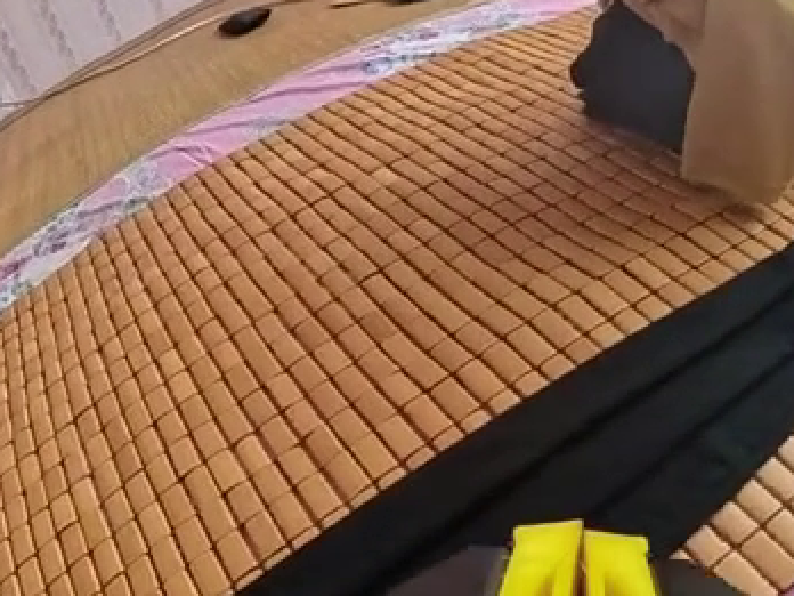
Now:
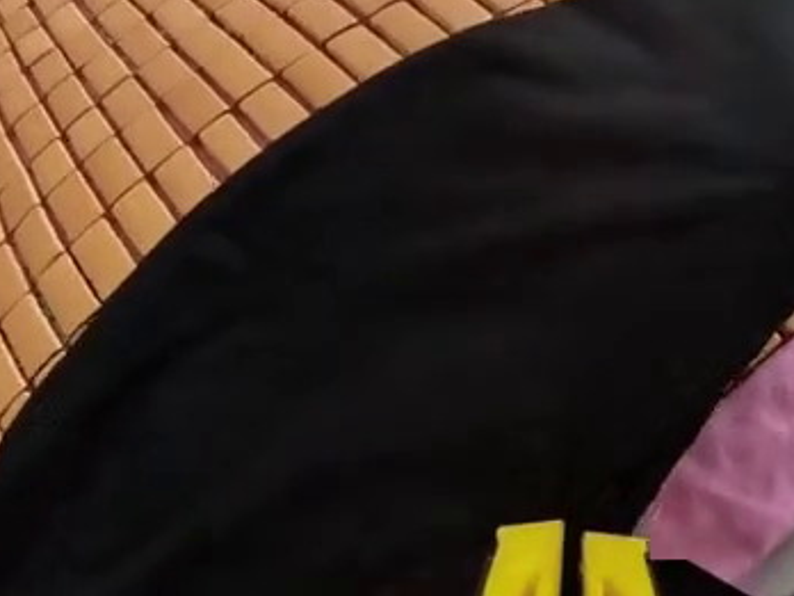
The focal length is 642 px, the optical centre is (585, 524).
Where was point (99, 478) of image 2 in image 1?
out of view
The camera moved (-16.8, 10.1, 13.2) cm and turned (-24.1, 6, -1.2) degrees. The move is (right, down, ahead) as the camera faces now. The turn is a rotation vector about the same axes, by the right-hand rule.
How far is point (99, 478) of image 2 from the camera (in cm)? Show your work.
In image 1: out of view, so can't triangulate
Depth ≈ 21.0 cm
